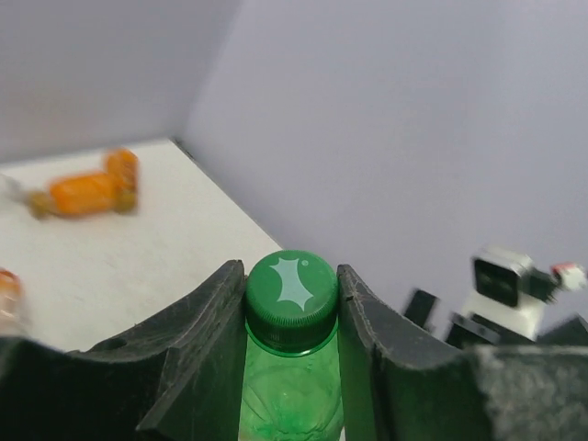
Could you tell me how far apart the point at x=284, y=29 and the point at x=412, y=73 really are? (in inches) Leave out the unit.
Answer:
10.7
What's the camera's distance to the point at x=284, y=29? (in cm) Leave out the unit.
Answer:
78.8
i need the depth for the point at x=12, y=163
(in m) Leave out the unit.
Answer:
0.681
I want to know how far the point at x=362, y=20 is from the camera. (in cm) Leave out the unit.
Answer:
71.2
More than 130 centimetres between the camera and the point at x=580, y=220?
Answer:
No.
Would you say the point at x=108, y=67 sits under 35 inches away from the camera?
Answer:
Yes.
